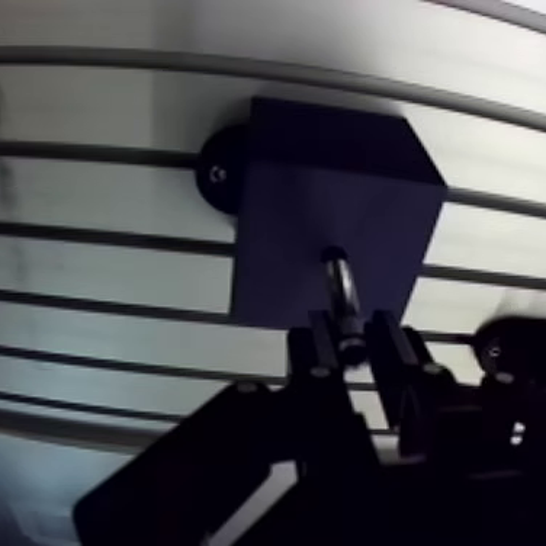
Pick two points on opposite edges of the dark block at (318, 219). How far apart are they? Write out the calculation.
Physical span ≈ 7.4 cm
Endpoints: (241, 210), (431, 233)
Span in pixels = sqrt((431 - 241)^2 + (233 - 210)^2) = 191 px
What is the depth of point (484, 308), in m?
0.324
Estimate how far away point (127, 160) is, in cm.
27.0
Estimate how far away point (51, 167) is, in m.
0.268
